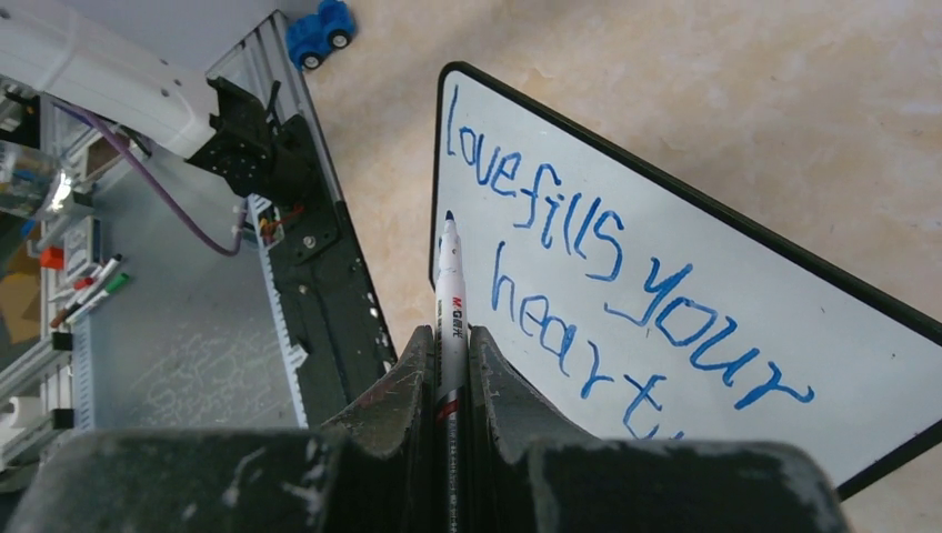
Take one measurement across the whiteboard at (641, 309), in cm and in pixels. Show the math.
Physical size: about 29.9 cm
Edge pixels: (435, 196), (911, 458)
Size in pixels = sqrt((911 - 435)^2 + (458 - 196)^2) = 543 px
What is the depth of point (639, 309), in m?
0.259
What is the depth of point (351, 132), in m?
0.571
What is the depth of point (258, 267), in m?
0.575
